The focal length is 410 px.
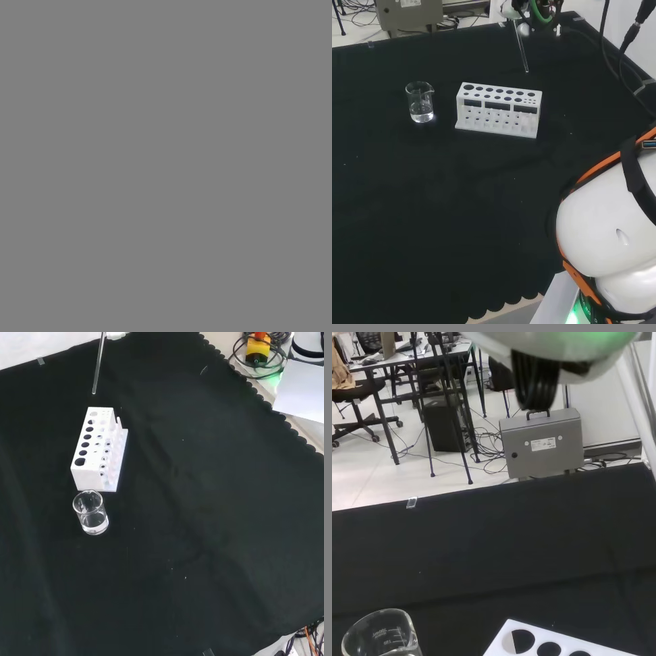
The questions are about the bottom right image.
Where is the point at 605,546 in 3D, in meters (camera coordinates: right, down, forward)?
(0.171, 0.080, 0.624)

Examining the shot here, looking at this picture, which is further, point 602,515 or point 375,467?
point 375,467

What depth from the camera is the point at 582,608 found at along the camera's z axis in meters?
0.520

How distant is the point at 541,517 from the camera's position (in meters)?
0.733

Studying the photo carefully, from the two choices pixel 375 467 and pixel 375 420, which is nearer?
pixel 375 467

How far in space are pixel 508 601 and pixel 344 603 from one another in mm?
245

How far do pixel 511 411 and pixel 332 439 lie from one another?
65.11 inches

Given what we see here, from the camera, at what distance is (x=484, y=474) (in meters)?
2.759

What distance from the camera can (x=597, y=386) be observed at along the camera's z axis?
2.437 metres

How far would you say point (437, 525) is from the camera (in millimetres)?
775

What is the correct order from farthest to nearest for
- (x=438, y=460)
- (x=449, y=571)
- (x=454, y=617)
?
(x=438, y=460) > (x=449, y=571) > (x=454, y=617)

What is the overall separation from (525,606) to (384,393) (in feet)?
13.478

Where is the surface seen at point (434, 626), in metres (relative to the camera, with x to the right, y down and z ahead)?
(-0.076, 0.172, 0.542)

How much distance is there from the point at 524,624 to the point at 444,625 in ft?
0.349

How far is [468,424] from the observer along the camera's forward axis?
3.012m

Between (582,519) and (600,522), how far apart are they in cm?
3.3

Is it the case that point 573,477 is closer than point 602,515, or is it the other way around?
point 602,515

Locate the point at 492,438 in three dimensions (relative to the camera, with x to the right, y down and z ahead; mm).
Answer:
(-13, -456, 3367)

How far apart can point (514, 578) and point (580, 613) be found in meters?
0.120

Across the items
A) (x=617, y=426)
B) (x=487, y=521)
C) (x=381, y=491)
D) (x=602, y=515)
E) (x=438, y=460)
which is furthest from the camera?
(x=438, y=460)

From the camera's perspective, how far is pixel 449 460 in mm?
3077

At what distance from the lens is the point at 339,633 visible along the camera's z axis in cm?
56.4

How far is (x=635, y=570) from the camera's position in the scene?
1.851 feet
